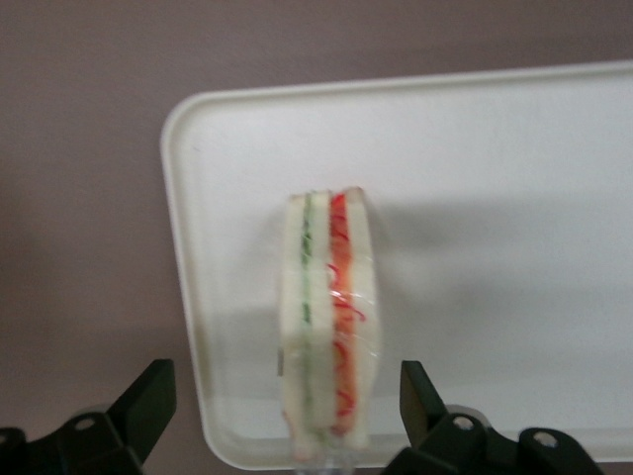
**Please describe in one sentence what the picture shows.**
A wrapped sandwich with green and red fillings rests on a white tray upon a brownish surface, with two black gripper fingers visible at the bottom of the view.

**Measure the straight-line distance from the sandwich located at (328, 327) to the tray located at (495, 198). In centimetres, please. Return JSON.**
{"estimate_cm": 14.5}

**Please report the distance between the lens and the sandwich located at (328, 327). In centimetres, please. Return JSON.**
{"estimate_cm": 17.5}

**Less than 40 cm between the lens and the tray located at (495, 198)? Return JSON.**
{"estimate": true}

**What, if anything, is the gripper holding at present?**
It appears to hold nothing

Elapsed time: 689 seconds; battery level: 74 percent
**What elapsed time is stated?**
689 seconds

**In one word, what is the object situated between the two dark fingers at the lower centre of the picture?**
Sandwich

